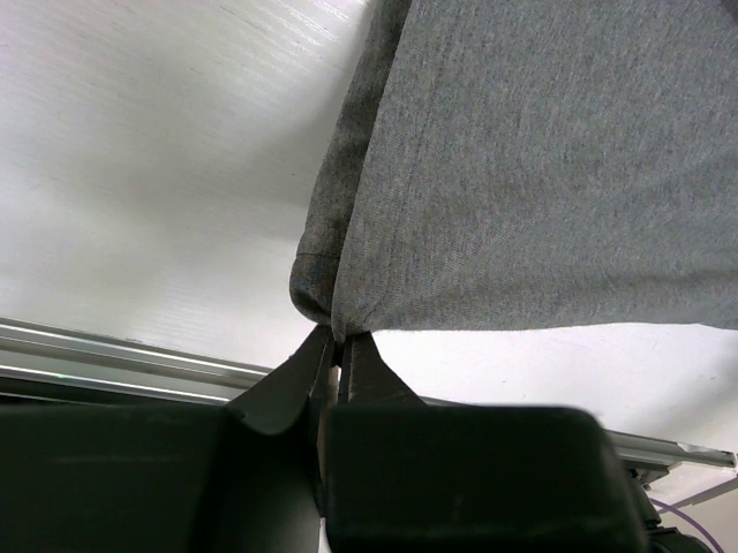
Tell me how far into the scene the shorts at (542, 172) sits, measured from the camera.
7.2 inches
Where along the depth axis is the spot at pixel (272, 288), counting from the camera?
9.3 inches
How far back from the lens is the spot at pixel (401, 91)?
6.0 inches
